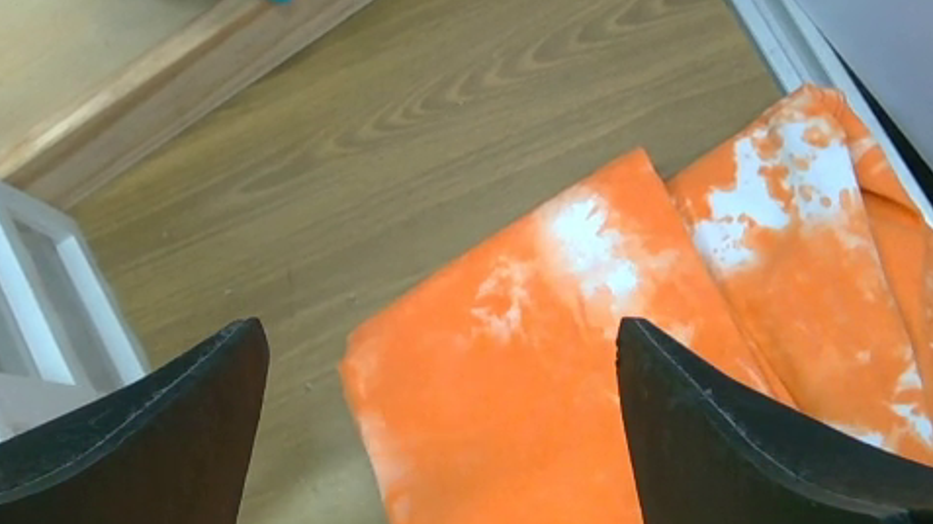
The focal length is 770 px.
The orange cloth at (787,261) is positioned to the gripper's right.
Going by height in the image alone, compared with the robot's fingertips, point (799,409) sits lower.
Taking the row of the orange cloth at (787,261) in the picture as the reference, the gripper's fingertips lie below it.
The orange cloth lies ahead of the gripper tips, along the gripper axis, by 12.0 cm.
